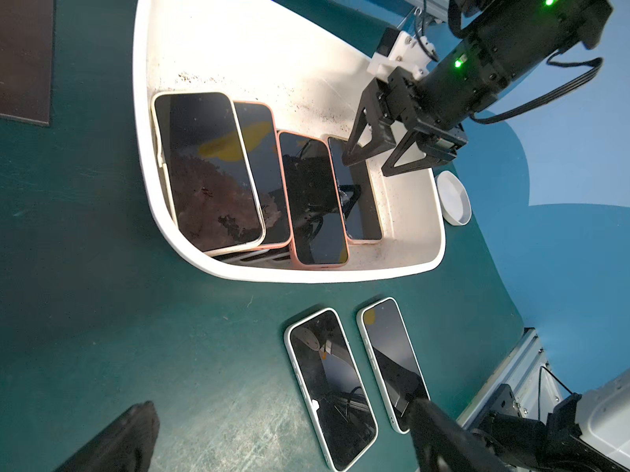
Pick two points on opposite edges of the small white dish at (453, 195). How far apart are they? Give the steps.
Physical span ≈ 10.8 cm
Opposite edges: (448, 171), (459, 225)
Span in pixels = √((459 − 448)² + (225 − 171)²) = 55 px
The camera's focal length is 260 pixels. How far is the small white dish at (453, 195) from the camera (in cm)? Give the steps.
Distance from the camera = focal length × physical span / span in pixels = 260 × 10.8 / 55 = 51.1 cm
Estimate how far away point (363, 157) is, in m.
0.30
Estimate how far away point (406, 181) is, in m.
0.38
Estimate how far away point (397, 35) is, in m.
0.28
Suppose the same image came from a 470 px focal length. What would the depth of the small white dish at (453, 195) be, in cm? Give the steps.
Distance from the camera = focal length × physical span / span in pixels = 470 × 10.8 / 55 = 92.3 cm
